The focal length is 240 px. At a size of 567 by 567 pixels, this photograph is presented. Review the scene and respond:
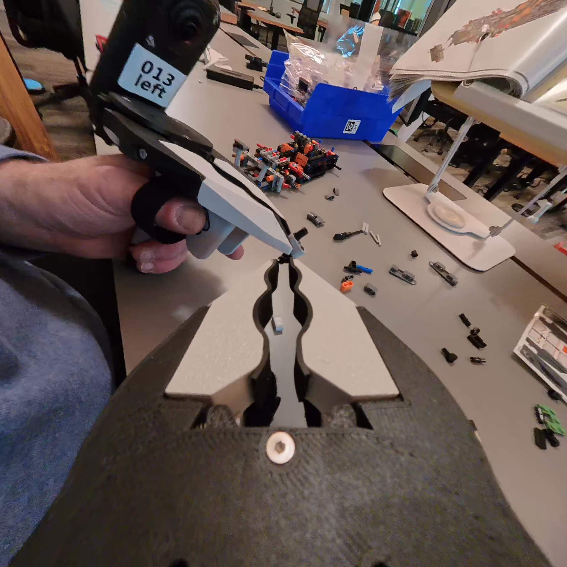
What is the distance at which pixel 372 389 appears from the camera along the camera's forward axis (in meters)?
0.065

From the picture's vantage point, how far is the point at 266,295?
0.101 metres

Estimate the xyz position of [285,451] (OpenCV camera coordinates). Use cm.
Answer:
(0.0, 3.7, 5.3)

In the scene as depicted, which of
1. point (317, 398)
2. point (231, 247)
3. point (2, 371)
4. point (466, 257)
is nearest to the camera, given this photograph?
point (317, 398)

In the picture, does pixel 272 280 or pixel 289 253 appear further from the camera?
pixel 289 253

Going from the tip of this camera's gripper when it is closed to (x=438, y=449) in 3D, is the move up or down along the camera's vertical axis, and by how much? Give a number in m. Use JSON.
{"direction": "down", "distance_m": 0.052}

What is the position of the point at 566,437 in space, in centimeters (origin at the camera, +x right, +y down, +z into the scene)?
(27.1, 14.7, 22.8)

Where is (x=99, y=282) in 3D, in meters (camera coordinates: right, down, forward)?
(-0.181, -0.001, 0.235)

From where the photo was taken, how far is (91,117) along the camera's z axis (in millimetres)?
179

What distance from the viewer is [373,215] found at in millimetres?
405

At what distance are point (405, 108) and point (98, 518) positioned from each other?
1026 millimetres

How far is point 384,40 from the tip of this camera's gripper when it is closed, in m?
0.586

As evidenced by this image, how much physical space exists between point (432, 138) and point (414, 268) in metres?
4.491

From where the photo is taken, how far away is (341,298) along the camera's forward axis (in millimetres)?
99

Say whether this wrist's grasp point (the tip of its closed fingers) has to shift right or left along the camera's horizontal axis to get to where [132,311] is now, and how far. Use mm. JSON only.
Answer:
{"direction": "left", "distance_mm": 132}

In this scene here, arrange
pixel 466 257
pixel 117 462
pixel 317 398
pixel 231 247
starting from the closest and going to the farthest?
pixel 117 462 → pixel 317 398 → pixel 231 247 → pixel 466 257

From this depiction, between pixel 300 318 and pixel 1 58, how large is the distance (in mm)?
750

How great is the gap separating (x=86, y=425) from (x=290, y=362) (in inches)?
5.57

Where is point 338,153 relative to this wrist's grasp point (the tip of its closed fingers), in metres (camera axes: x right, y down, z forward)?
(0.125, -0.279, 0.386)

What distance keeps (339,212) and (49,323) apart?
0.362 m

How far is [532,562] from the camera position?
39mm

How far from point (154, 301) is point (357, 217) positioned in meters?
0.318

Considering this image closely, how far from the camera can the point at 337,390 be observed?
0.065 m

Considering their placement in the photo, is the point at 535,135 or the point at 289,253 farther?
the point at 535,135

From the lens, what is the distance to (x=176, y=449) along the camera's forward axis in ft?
0.161

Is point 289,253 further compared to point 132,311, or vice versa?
point 132,311

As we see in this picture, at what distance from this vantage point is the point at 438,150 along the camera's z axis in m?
3.444
